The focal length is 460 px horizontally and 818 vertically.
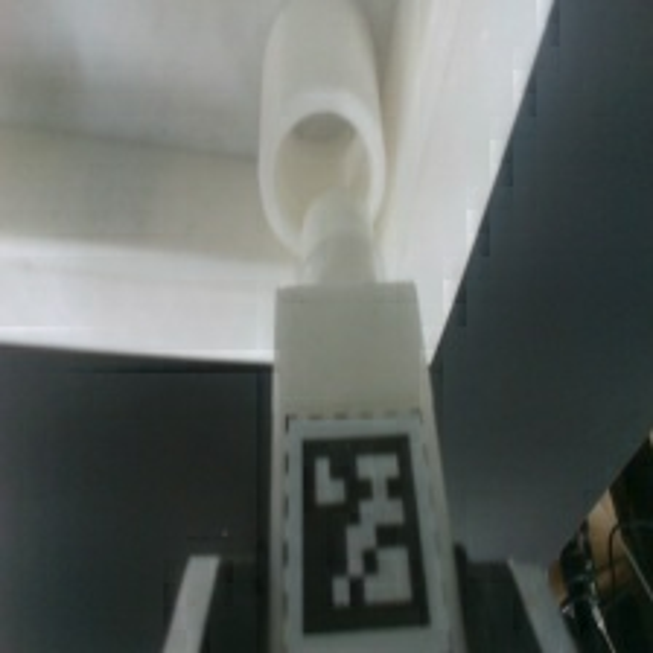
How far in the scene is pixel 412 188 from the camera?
0.404 ft

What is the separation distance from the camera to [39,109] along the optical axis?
5.21 inches

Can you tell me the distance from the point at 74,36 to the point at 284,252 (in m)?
0.06

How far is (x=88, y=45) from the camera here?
12.6 centimetres

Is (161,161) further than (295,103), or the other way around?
(161,161)

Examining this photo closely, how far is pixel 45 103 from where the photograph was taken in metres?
0.13

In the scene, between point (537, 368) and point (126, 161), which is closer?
point (126, 161)

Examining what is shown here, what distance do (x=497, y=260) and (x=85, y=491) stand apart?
0.702 feet

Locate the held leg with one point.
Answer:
(357, 409)

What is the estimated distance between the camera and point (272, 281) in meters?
0.13

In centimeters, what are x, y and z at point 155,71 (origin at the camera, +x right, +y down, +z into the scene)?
(-4.9, -4.0, 13.0)

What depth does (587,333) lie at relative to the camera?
207mm

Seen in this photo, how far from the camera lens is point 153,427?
220 mm

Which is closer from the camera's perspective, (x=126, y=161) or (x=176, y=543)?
(x=126, y=161)

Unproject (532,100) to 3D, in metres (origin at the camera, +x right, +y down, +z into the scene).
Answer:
(0.064, -0.040, 0.148)

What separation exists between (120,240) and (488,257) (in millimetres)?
131

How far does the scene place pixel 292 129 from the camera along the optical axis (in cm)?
13.4

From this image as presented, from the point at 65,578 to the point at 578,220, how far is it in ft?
1.02

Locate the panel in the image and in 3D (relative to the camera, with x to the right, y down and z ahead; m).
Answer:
[118, 176], at (-0.061, -0.024, 0.133)
